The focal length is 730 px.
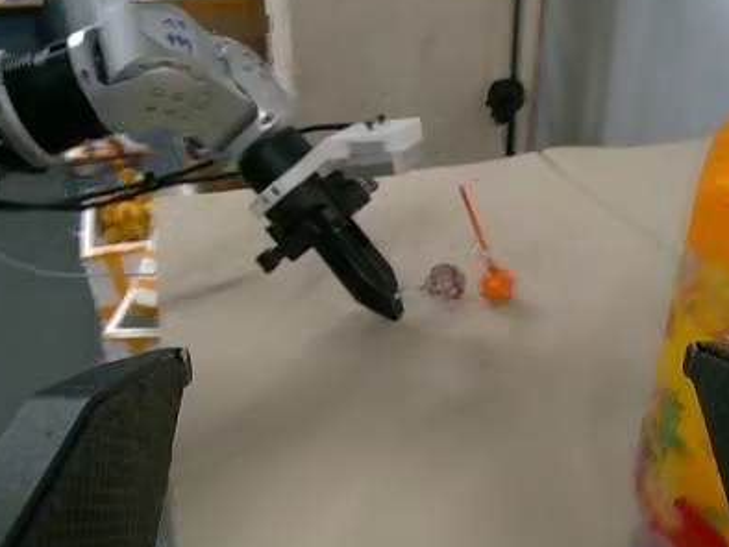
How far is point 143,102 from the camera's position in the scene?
1.378ft

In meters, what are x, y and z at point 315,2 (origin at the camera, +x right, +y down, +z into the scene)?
(-0.074, -0.414, 1.153)

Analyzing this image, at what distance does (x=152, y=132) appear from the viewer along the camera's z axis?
43.7 centimetres

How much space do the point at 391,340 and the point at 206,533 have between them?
0.610 feet

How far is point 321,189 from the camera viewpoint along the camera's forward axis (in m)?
0.448

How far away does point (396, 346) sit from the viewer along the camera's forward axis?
47.5cm

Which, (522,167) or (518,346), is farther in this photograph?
(522,167)

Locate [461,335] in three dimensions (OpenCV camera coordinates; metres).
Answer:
(0.065, 0.041, 0.483)

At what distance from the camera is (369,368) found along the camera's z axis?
45.5 centimetres

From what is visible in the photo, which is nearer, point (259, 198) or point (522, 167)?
point (259, 198)

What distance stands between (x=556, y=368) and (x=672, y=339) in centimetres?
21.1

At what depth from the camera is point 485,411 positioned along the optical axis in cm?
41.1

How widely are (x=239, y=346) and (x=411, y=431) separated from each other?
0.471 ft

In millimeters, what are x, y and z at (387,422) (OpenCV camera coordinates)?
(13, 84, 407)

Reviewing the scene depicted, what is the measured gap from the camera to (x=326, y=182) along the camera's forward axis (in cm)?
45.0

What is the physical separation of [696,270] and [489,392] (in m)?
0.221

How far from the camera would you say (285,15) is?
3.777 ft

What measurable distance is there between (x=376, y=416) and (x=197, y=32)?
0.816ft

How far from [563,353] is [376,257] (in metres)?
0.135

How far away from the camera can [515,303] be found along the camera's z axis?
1.684 feet
